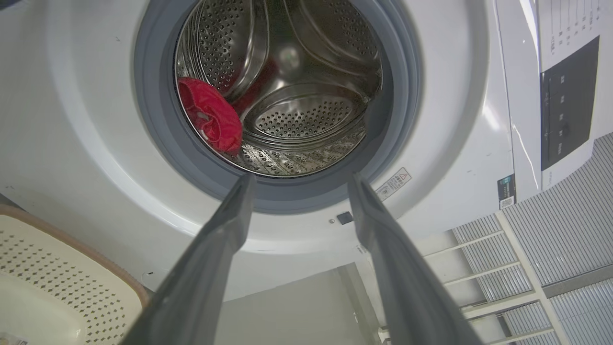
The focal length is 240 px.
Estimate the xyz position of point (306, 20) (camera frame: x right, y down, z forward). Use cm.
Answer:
(0.4, -35.3, 56.2)

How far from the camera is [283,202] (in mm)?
377

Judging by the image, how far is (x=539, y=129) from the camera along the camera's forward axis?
293 mm

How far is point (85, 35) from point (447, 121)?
0.431 m

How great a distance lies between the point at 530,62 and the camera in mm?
248

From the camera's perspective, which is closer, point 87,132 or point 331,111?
point 87,132

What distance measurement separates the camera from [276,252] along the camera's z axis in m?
0.413

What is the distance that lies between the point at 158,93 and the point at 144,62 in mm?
36

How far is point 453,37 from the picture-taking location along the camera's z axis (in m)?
0.244

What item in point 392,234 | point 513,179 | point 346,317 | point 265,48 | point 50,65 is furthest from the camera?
point 346,317

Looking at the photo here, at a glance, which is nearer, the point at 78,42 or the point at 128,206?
the point at 78,42

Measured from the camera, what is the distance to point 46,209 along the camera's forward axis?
35.8cm

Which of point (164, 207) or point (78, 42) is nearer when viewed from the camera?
point (78, 42)

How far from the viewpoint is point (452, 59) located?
0.842 ft

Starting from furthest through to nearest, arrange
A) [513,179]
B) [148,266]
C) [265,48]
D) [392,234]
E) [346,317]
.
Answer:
[346,317]
[265,48]
[148,266]
[513,179]
[392,234]

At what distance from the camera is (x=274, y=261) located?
42.5cm

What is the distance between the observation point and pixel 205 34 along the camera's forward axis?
0.594 metres

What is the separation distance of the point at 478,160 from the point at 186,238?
457 millimetres

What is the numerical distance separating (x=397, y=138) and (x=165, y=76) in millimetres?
309

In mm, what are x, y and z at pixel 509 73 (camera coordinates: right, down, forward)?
(228, -105, 253)

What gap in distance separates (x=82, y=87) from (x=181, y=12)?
15.9cm

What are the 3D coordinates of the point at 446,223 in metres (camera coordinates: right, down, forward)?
(0.226, 0.090, 0.374)

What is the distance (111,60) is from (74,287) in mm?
360
